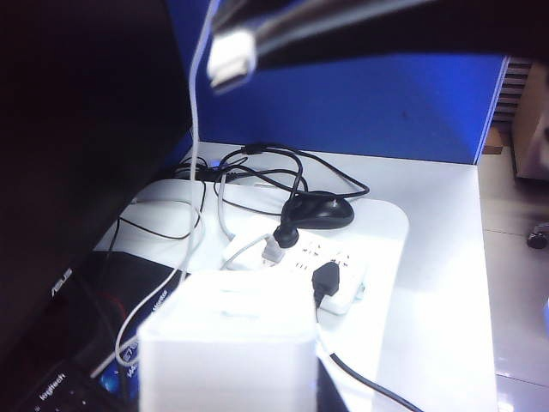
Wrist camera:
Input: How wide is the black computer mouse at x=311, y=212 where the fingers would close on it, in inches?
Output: approx. 1.8 in
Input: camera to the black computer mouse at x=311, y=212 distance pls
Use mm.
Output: approx. 582 mm
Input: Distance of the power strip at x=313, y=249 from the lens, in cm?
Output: approx. 53.1 cm
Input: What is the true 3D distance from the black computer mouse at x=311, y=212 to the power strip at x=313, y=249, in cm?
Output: approx. 7.2 cm
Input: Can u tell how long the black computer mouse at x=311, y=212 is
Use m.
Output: approx. 0.097 m
